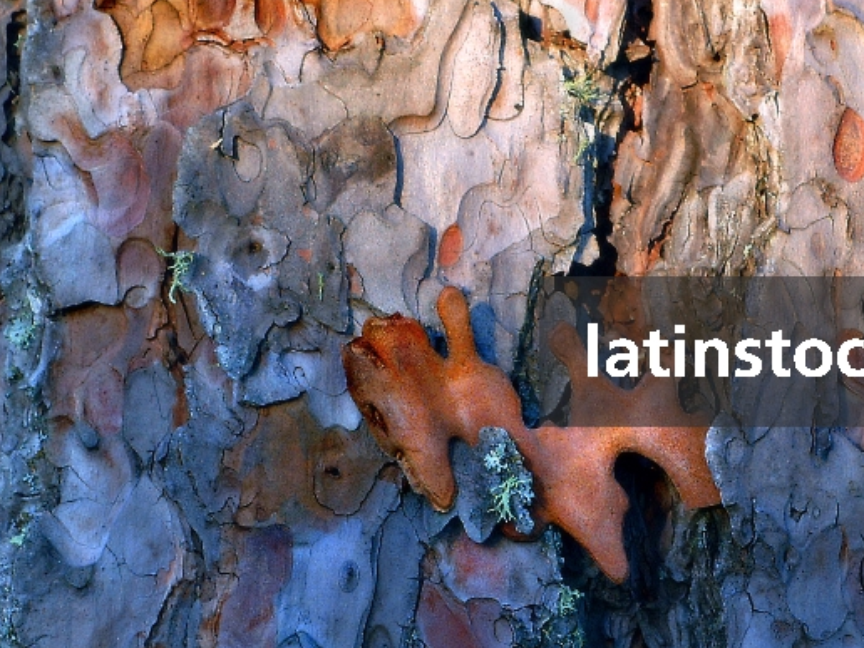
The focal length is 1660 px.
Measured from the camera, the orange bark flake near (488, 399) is 14 inches away.
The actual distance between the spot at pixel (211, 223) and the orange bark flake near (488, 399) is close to 3 inches.
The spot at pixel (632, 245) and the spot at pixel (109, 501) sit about 5 inches from each other.
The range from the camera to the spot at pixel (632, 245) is 15 inches.
